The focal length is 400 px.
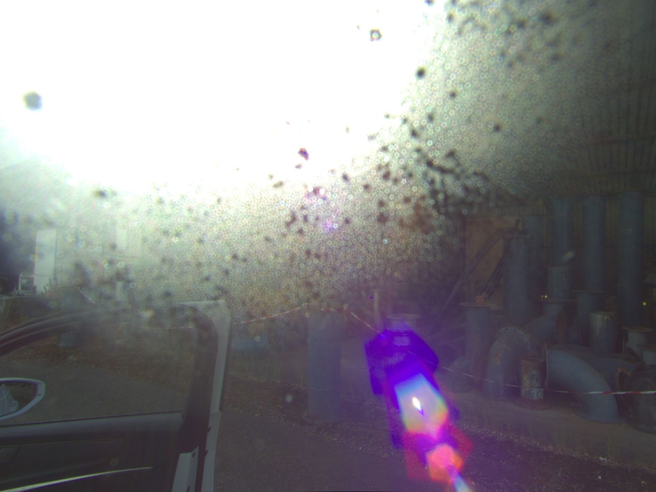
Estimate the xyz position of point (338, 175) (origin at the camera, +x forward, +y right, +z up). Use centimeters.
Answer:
(1542, 43, 259)

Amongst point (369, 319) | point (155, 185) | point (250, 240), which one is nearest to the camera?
point (250, 240)

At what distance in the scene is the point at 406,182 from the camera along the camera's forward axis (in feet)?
51.2

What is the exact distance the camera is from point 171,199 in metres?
22.0

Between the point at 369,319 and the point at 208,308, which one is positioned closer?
the point at 208,308

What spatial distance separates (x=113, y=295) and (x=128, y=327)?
176 centimetres

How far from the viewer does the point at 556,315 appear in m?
5.27

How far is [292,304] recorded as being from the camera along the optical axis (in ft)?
23.0

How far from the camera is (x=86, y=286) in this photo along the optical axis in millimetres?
7373

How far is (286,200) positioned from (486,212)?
9.57 meters

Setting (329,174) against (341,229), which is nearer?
(329,174)

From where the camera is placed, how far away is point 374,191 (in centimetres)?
1724

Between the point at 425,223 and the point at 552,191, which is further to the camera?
the point at 425,223

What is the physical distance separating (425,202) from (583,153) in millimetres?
7539

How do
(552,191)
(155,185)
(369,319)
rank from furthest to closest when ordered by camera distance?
(155,185) → (552,191) → (369,319)

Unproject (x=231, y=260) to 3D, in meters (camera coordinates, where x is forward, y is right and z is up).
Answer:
(6.96, -1.63, -0.25)

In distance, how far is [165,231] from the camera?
37.8ft

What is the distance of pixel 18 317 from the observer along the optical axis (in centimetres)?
785

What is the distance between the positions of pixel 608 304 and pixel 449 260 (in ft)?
40.9

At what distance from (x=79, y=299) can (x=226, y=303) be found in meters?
2.62

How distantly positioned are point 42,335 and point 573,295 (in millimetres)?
9431

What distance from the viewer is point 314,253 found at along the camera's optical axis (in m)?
16.6

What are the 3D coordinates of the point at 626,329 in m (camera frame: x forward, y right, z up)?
(5.76, 4.45, -1.19)
